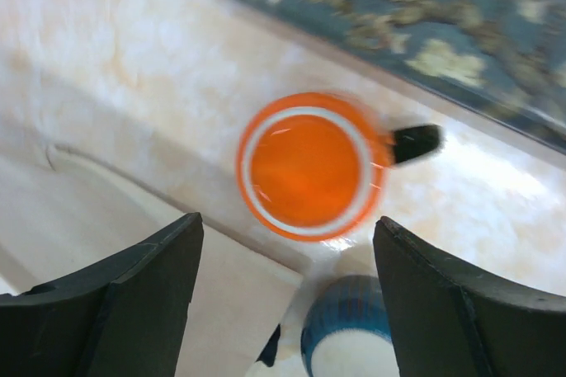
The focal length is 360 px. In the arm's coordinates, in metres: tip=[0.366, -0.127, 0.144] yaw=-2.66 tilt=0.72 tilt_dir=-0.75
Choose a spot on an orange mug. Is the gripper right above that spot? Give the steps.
Orange mug: at (316, 153)
Where the gripper would land: (308, 199)
Error right in the picture ≈ 0.004 m
Error up in the picture ≈ 0.026 m
Picture right, in the arm's axes = (cos(yaw), sin(yaw)) = (cos(-2.66), sin(-2.66)) = (-0.886, -0.463)
Picture up, in the arm's axes = (-sin(yaw), cos(yaw)) = (0.463, -0.886)
Move = error right × picture right + error up × picture up = 0.004 × (-0.886, -0.463) + 0.026 × (0.463, -0.886) = (0.008, -0.025) m
New position = tip + move = (0.366, -0.127) + (0.008, -0.025) = (0.374, -0.152) m
Length of the move = √(0.008² + (-0.025)²) = 0.026 m
Lined up (within 0.02 m)? 0.026 ≥ 0.02, so no
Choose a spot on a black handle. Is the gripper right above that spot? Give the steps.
Black handle: at (418, 139)
Where the gripper would land: (308, 199)
Error right in the picture ≈ 0.057 m
Error up in the picture ≈ 0.030 m
Picture right, in the arm's axes = (cos(yaw), sin(yaw)) = (cos(-2.66), sin(-2.66)) = (-0.886, -0.463)
Picture up, in the arm's axes = (-sin(yaw), cos(yaw)) = (0.463, -0.886)
Move = error right × picture right + error up × picture up = 0.057 × (-0.886, -0.463) + 0.030 × (0.463, -0.886) = (-0.037, -0.053) m
New position = tip + move = (0.366, -0.127) + (-0.037, -0.053) = (0.329, -0.180) m
Length of the move = √((-0.037)² + (-0.053)²) = 0.065 m
Lined up (within 0.02 m)? 0.065 ≥ 0.02, so no
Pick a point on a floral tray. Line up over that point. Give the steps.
Floral tray: at (513, 45)
Where the gripper would land: (308, 199)
Error right in the picture ≈ 0.111 m
Error up in the picture ≈ 0.087 m
Picture right, in the arm's axes = (cos(yaw), sin(yaw)) = (cos(-2.66), sin(-2.66)) = (-0.886, -0.463)
Picture up, in the arm's axes = (-sin(yaw), cos(yaw)) = (0.463, -0.886)
Move = error right × picture right + error up × picture up = 0.111 × (-0.886, -0.463) + 0.087 × (0.463, -0.886) = (-0.058, -0.128) m
New position = tip + move = (0.366, -0.127) + (-0.058, -0.128) = (0.308, -0.255) m
Length of the move = √((-0.058)² + (-0.128)²) = 0.141 m
Already lined up (within 0.02 m)? 0.141 ≥ 0.02, so no
